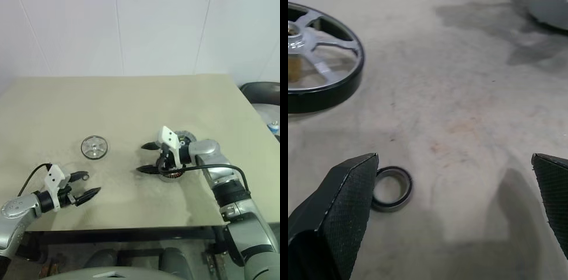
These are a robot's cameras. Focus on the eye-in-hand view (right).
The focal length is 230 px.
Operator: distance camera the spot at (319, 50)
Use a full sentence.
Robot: The spot at (319, 50) lies at roughly 16.9 cm from the camera.
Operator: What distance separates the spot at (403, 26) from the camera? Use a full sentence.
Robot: Measured from the camera, the spot at (403, 26) is 20.9 cm away.
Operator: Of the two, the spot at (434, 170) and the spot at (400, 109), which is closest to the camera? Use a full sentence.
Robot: Of the spot at (434, 170) and the spot at (400, 109), the shallower in depth is the spot at (434, 170).
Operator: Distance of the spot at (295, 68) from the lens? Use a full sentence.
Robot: The estimated depth of the spot at (295, 68) from the camera is 13.4 cm.
